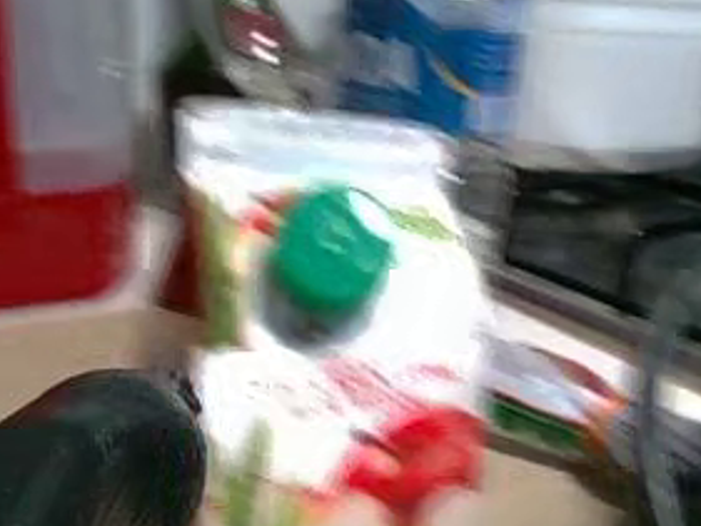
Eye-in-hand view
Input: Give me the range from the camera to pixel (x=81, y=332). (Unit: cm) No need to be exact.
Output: 41
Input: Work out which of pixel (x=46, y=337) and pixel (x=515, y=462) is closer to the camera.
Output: pixel (x=515, y=462)
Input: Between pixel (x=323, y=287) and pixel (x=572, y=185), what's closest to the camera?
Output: pixel (x=323, y=287)
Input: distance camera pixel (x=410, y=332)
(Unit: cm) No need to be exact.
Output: 22
